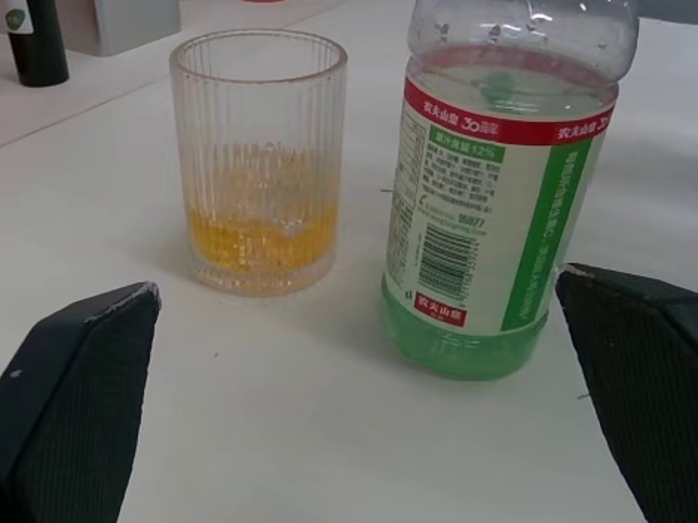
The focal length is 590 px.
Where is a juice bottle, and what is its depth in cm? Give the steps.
Location: (523, 27)
Edges: (405, 89), (597, 153)
Size in pixels = sqrt((597 - 405)^2 + (153 - 89)^2) = 202 px
True size ≈ 6.1 cm
Distance from the camera = focal length * true size / size in pixels = 590 * 6.1 / 202 = 17.8 cm
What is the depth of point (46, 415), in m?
0.062
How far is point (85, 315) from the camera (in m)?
0.078
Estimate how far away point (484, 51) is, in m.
0.165
